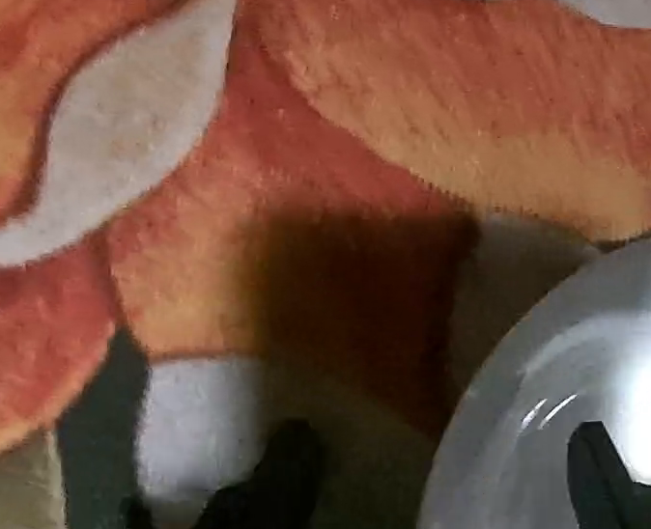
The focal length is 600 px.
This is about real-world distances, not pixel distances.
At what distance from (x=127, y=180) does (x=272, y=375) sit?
0.057m

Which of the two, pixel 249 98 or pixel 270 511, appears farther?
pixel 249 98

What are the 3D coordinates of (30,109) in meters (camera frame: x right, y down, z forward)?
(-0.079, -0.040, 0.139)

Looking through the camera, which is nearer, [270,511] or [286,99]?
[270,511]

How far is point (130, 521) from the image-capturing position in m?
0.119

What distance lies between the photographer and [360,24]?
0.495ft

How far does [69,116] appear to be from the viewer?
0.139m

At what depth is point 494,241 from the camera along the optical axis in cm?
13.9

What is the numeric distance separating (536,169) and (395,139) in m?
0.038

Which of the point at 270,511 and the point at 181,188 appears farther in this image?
the point at 181,188

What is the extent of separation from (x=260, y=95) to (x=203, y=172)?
2.4 cm

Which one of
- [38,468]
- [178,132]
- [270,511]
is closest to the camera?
[270,511]

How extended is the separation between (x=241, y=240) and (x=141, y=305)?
0.027 m

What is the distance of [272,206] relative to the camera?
0.137 metres

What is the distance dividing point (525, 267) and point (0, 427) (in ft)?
0.434

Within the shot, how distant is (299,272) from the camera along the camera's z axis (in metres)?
0.134

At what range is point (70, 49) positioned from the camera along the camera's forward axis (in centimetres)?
14.3

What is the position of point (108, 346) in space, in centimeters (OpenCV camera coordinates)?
(-5.0, 1.8, 12.7)

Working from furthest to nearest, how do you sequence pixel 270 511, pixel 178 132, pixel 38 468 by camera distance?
1. pixel 178 132
2. pixel 38 468
3. pixel 270 511

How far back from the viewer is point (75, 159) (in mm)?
137

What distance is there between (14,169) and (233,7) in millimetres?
70

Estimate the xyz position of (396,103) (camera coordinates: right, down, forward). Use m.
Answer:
(0.017, -0.041, 0.146)

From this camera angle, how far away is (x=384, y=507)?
0.404 ft
